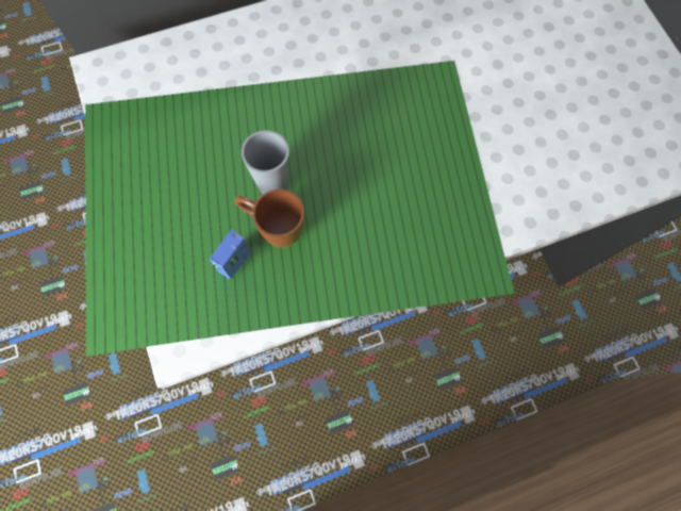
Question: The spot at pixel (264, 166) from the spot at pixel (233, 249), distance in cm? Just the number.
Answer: 16.1

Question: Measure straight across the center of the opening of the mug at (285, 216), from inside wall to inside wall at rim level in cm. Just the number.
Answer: 6.9

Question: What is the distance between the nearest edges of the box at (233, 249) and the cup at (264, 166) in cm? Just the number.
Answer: 8.4

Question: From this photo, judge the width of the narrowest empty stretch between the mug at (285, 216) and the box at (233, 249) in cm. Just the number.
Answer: 2.4

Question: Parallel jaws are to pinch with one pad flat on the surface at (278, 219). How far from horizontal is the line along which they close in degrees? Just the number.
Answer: 90

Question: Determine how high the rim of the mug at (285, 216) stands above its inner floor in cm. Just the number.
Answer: 6.2

